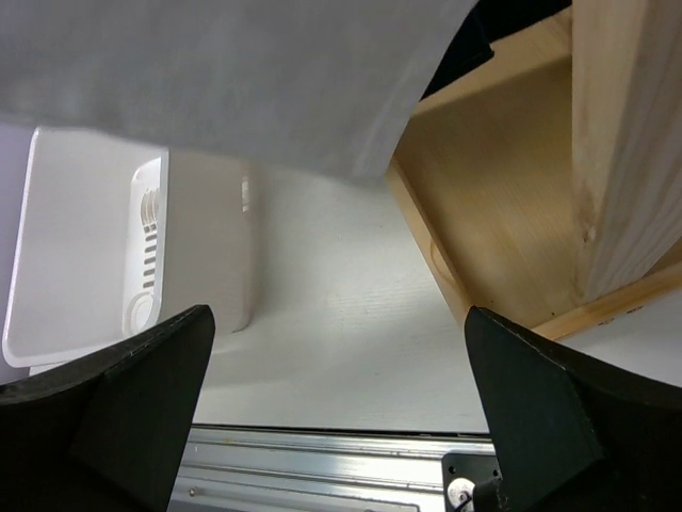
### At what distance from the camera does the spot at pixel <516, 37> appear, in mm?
450 millimetres.

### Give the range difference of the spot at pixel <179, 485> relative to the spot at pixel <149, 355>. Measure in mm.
440 millimetres.

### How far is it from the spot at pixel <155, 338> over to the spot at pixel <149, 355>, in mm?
6 millimetres.

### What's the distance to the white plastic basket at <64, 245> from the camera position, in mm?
582 millimetres.

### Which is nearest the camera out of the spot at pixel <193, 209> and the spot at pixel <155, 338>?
The spot at pixel <155, 338>.

